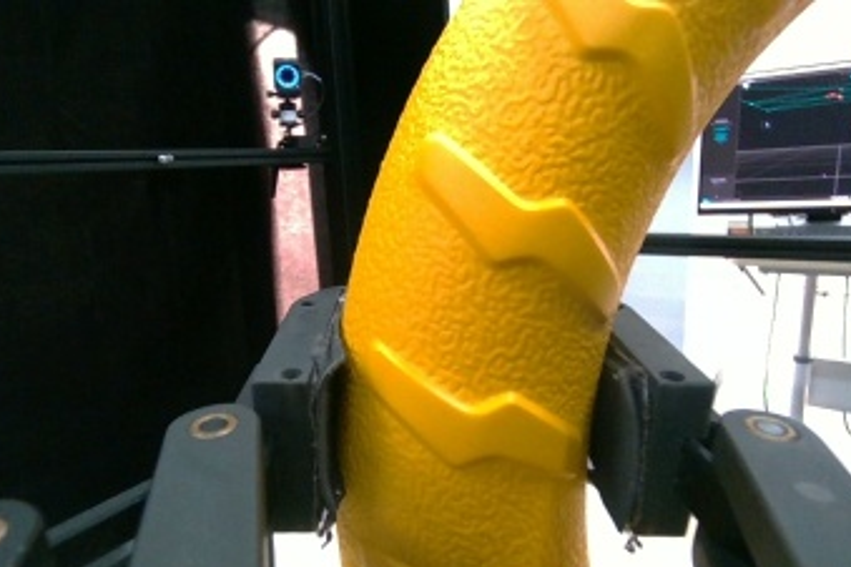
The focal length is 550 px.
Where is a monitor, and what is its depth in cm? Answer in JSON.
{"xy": [824, 136], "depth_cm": 130.5}
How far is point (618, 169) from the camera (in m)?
0.069
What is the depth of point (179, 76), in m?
1.220
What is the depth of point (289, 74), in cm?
138.8
